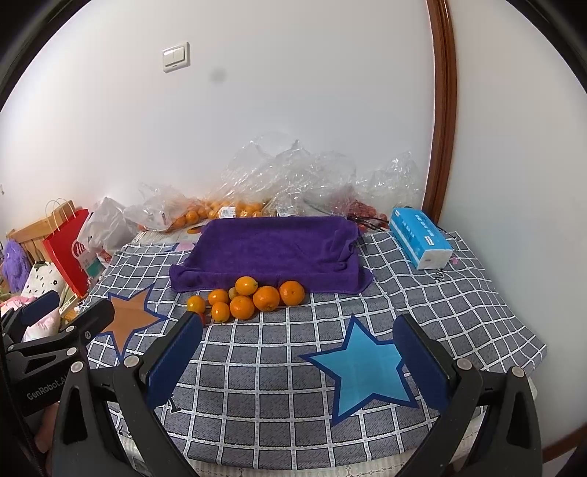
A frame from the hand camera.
Q1. Distance of the blue tissue box near 420,241 relative to the spot at 153,232 in millimetres?
A1. 710 mm

Q2. Camera-wise, the spot at 241,192 or the purple towel near 271,252, which is closer?
A2. the purple towel near 271,252

Q3. What's the camera depth reading for the spot at 294,332 in millimetres?
A3. 326 mm

Q4. Straight-line distance, the purple towel near 271,252 to the spot at 452,132 in millimetres?
A4. 641 mm

